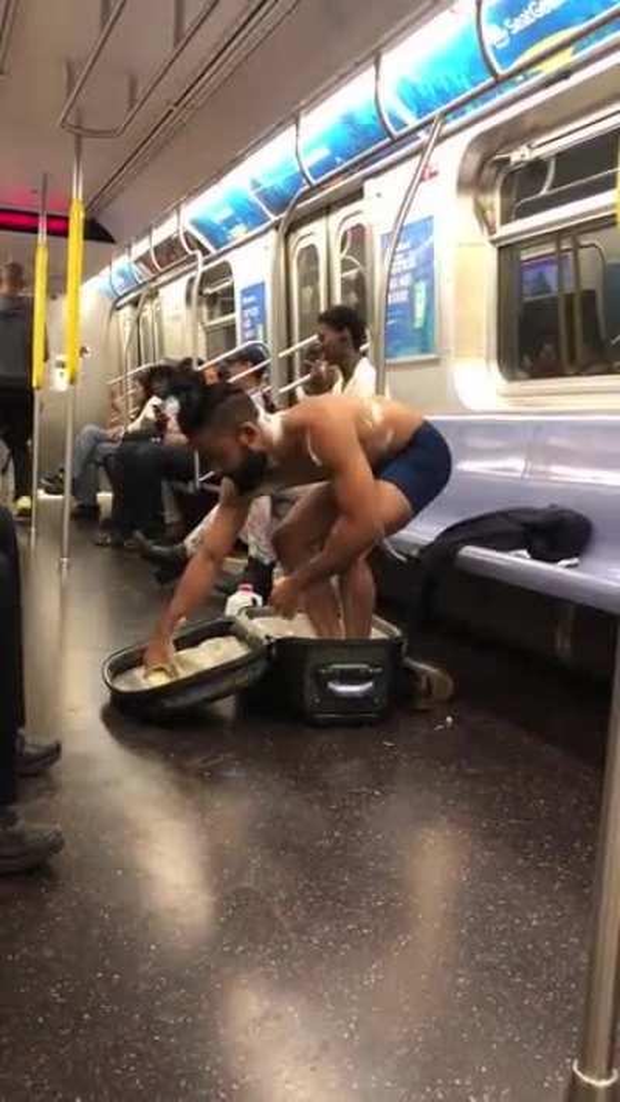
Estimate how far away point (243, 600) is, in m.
3.824
